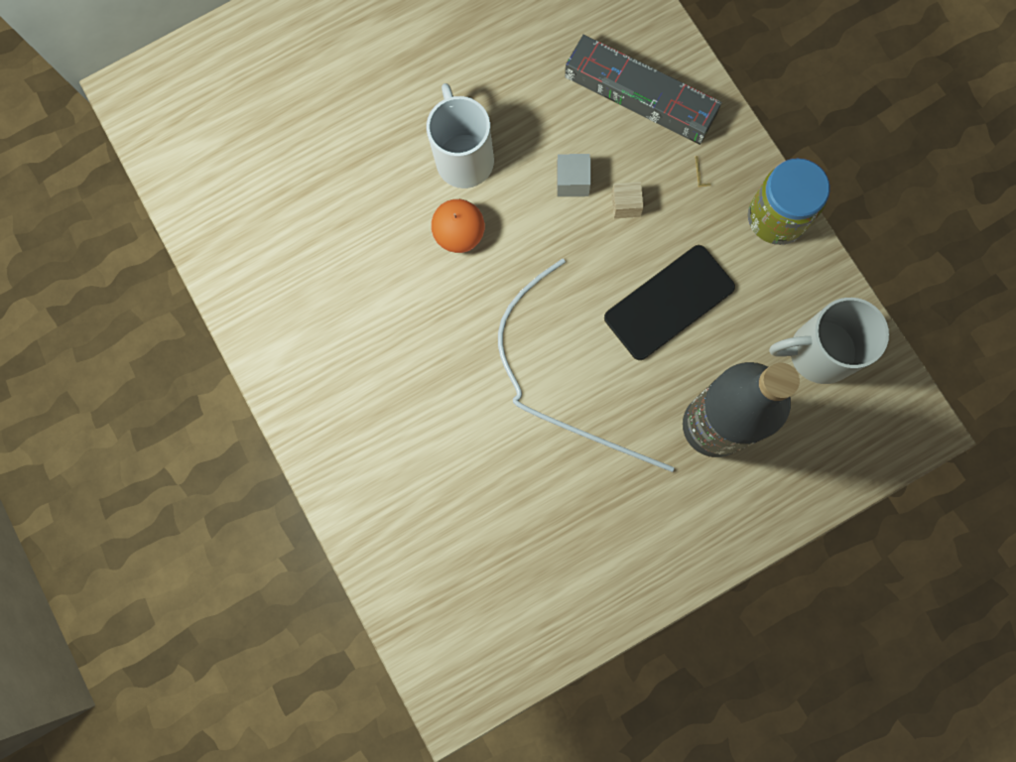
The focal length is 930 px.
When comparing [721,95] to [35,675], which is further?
[35,675]

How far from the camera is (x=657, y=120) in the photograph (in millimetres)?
1131

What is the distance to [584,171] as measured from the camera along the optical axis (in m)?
1.092

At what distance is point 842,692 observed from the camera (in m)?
1.724

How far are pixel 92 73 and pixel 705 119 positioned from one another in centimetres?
77.2

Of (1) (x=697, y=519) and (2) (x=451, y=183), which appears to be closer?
(1) (x=697, y=519)

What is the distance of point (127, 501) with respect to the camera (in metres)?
1.833

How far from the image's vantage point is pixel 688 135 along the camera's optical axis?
1125mm

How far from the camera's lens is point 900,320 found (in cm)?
184.0

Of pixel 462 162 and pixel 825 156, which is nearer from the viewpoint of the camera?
pixel 462 162

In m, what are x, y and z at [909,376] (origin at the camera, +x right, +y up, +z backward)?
(0.466, 0.005, -1.075)

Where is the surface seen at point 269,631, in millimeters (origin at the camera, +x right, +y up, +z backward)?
(-459, -482, -1780)

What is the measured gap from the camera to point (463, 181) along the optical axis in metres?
1.111

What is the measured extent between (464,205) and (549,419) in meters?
0.266

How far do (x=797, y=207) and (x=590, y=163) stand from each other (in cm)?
25.9

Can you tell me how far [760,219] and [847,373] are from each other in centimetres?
20.3

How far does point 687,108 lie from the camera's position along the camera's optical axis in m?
1.105
